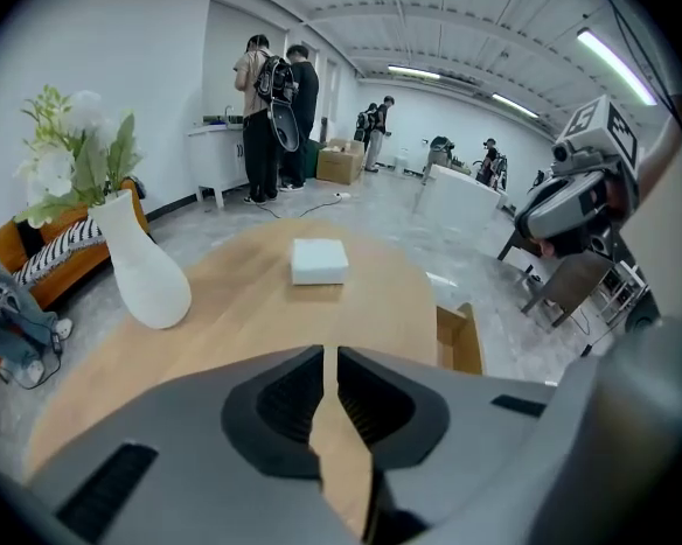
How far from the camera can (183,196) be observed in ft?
4.604

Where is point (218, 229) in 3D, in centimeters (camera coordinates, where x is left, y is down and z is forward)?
(98.1, -34.2, 121.1)

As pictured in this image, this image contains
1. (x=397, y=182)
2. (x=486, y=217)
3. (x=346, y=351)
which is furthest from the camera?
(x=397, y=182)

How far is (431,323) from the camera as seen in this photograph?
297 millimetres

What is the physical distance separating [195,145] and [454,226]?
2.922 m

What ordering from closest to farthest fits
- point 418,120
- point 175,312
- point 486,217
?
point 175,312, point 486,217, point 418,120

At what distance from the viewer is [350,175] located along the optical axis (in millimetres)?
2481

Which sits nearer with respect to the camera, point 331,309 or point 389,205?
point 331,309

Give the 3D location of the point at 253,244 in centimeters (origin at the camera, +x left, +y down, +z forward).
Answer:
(20.9, -6.6, 39.1)

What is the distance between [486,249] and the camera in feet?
5.406

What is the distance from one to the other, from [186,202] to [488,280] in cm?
303.6

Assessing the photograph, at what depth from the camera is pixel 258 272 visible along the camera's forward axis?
0.325m

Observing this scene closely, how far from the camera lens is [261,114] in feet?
3.374

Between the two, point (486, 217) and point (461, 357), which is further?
point (486, 217)

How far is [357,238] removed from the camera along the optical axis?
0.476 meters

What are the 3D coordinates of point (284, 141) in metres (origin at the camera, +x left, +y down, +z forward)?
(0.469, -1.107, 1.226)

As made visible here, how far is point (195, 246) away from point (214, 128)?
1053mm

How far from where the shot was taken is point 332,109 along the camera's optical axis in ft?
10.797

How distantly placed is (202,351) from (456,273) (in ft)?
4.852

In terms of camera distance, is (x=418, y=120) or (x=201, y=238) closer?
(x=201, y=238)

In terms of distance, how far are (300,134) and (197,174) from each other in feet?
3.933

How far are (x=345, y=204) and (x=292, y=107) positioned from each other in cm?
118.9

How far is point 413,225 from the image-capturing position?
1.742m
